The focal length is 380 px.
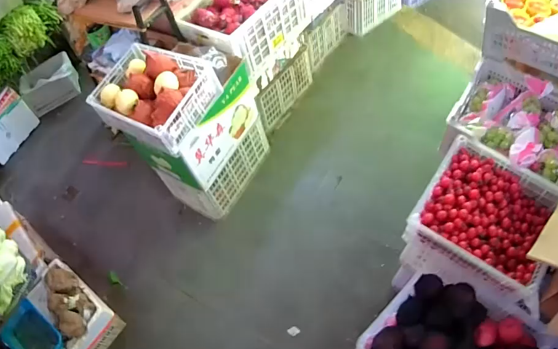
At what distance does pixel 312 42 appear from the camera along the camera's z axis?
6.821 feet

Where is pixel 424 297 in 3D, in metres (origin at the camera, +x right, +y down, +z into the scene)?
(0.417, 0.369, 1.004)

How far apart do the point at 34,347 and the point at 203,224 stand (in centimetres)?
102.1

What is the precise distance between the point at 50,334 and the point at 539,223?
1812 millimetres

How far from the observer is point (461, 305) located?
0.923 meters

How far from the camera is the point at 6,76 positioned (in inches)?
76.80

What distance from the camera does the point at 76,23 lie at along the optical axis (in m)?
1.818

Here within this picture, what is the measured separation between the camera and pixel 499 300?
0.908m

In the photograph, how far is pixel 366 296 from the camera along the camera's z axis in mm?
1577

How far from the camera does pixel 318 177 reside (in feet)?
6.171

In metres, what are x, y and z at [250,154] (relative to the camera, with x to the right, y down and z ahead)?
(-0.134, -0.094, 1.775)

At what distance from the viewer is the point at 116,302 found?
5.837ft

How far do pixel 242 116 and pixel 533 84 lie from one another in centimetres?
115.3

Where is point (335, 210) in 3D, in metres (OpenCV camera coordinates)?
(0.268, 0.174, 1.779)

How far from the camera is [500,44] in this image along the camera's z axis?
42.48 inches
